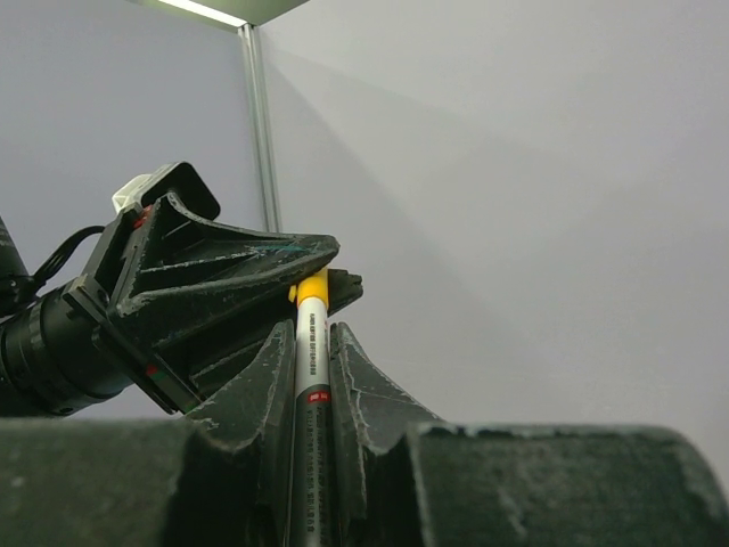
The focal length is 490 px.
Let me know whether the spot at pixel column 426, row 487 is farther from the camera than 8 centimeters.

nope

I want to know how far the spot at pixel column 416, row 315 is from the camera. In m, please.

0.886

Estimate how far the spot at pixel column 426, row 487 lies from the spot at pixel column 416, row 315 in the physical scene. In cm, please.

85.8

